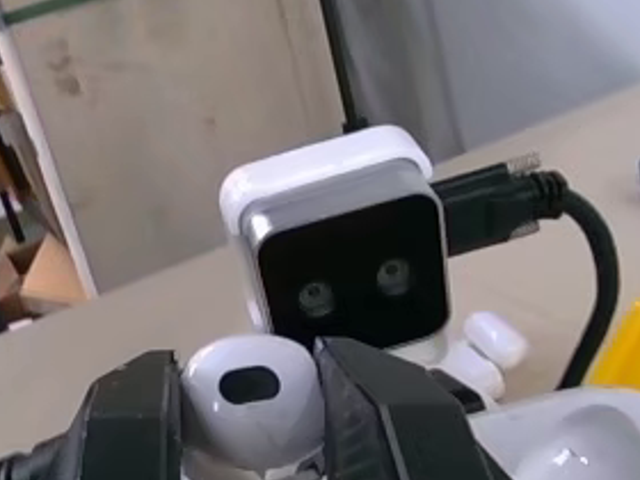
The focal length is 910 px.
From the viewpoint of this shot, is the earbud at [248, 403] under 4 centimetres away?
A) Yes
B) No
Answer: B
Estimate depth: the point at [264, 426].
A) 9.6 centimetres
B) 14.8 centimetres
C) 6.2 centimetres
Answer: A
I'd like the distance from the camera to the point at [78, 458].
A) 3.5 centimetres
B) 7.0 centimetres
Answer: B
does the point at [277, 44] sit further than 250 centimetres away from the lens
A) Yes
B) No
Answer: B
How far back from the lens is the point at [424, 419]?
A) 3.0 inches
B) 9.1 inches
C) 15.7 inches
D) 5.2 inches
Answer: A
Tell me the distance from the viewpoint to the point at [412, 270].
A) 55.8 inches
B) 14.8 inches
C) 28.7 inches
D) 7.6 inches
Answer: D
